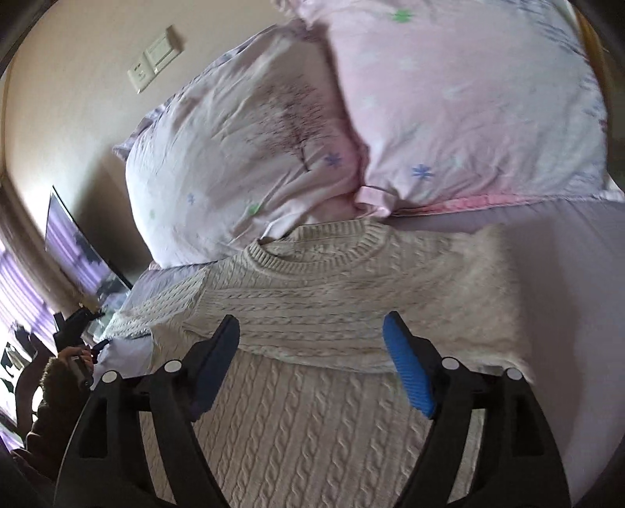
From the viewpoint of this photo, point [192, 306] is 0.364 metres away.
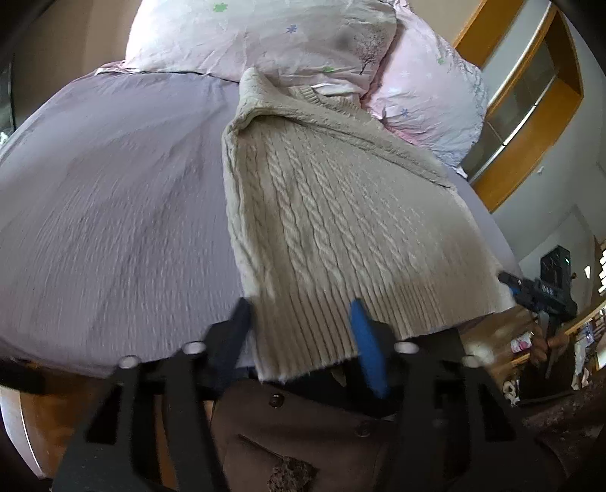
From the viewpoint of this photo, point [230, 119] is 0.244 metres away.
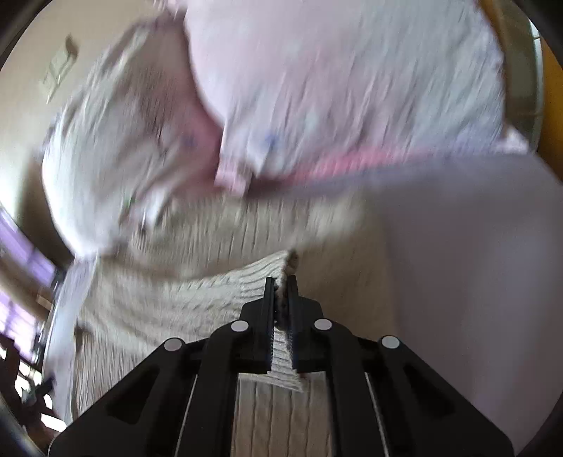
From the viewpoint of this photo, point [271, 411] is 0.118 metres away.
